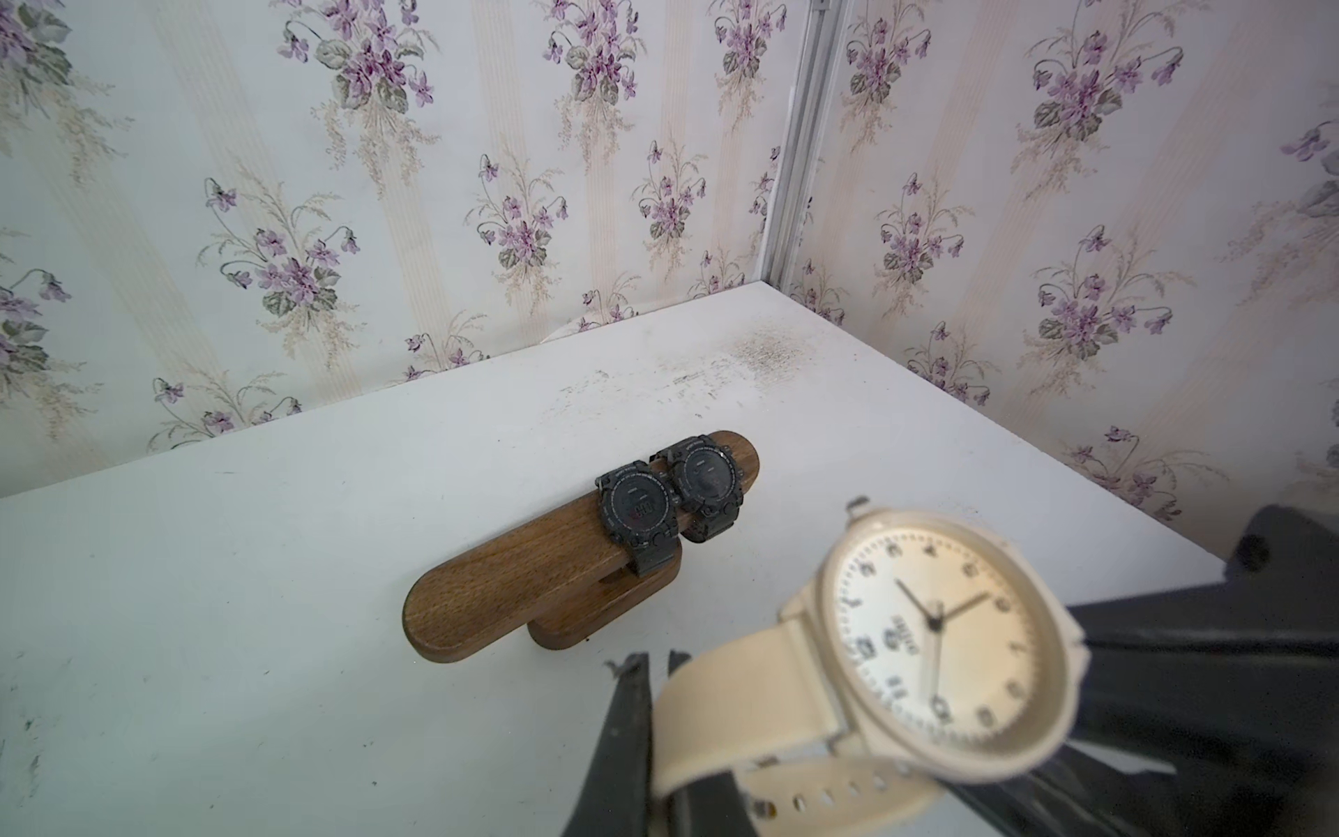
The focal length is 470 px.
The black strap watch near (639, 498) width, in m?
approx. 0.050 m
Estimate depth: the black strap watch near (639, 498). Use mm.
approx. 305 mm
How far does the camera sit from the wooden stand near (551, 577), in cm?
approx. 27.9 cm
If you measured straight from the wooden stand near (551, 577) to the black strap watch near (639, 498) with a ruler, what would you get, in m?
approx. 0.069 m
